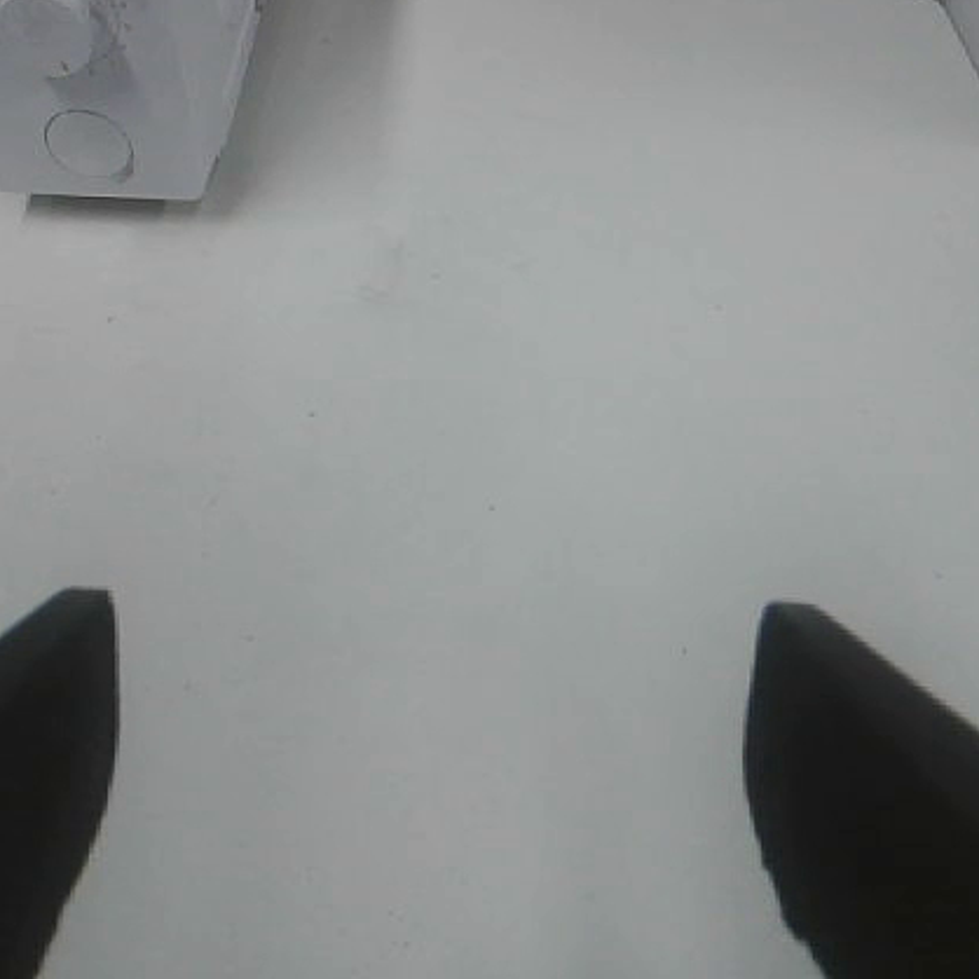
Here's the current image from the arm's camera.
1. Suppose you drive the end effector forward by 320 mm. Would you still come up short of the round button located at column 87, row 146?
Yes.
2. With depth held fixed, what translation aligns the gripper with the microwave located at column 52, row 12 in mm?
Left by 139 mm / up by 42 mm.
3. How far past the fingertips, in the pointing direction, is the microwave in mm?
360 mm.
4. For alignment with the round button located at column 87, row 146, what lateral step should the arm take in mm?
Left by 145 mm.
